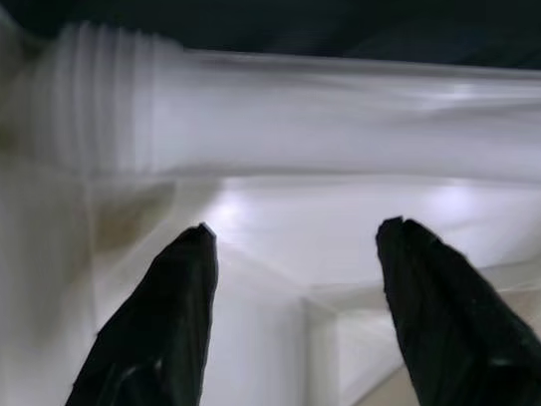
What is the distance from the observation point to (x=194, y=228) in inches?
3.87

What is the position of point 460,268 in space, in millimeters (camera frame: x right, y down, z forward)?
(36, 12, 76)

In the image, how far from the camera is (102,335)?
0.07 meters

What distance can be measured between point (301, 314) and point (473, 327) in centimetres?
15.9

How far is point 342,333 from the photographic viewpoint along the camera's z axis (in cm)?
22.5

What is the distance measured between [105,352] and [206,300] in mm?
28

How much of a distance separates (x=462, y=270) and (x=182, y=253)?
5.5 cm

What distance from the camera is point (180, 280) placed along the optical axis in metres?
0.07

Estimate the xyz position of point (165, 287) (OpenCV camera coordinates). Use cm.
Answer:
(-1.9, 1.5, 7.3)

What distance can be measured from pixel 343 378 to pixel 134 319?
19.3 cm

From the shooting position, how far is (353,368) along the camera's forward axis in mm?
231

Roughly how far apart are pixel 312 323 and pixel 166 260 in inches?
6.15

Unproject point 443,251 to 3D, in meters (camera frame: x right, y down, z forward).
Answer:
(0.035, 0.010, 0.082)

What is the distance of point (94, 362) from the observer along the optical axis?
0.205 feet

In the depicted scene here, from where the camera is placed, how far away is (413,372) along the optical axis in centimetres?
7.9

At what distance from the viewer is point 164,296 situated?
71 mm

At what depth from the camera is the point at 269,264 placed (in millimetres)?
199

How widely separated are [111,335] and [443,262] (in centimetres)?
6.2
